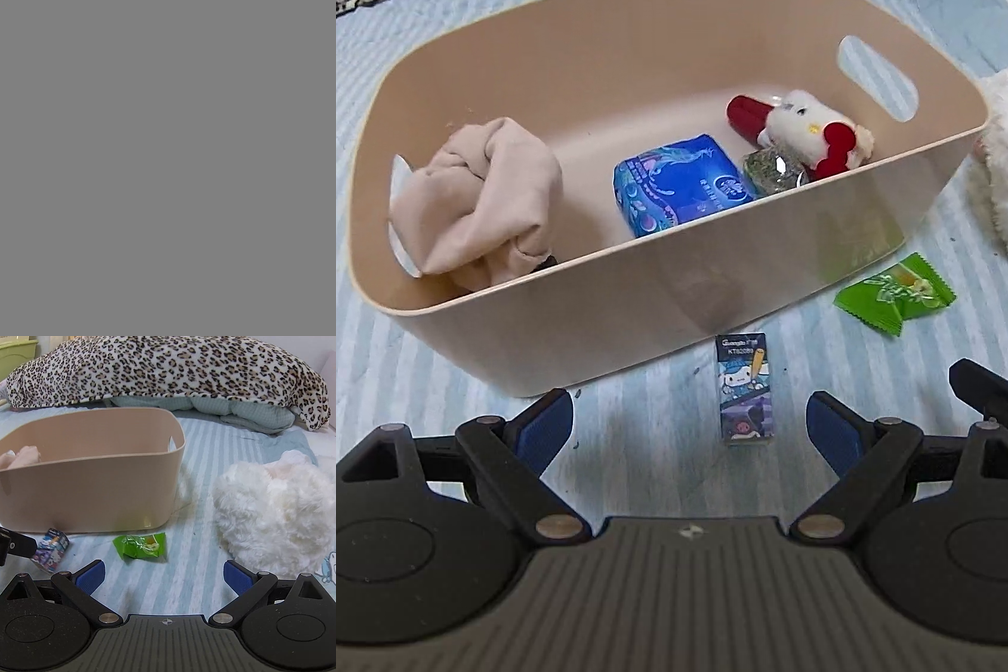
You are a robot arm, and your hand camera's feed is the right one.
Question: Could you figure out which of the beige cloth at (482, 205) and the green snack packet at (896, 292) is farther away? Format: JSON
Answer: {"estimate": "green snack packet"}

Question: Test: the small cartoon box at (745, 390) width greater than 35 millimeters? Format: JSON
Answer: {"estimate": false}

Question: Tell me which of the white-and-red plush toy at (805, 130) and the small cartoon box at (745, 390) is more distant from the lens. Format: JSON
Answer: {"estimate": "white-and-red plush toy"}

